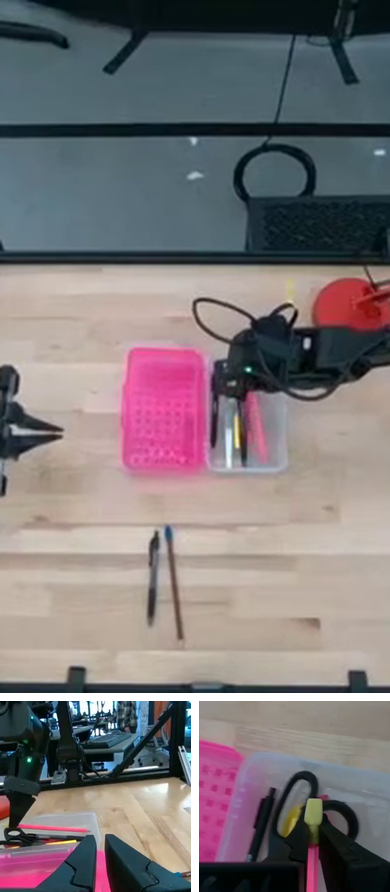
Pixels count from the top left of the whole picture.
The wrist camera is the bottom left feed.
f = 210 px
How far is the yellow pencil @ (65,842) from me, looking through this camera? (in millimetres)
399 mm.

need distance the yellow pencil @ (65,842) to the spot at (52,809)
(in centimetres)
21.2 cm.

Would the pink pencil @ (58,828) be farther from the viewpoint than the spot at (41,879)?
Yes.

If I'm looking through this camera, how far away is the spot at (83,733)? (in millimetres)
1436 mm.

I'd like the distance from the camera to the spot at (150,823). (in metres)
0.481 m.

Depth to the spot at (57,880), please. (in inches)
2.4 in.

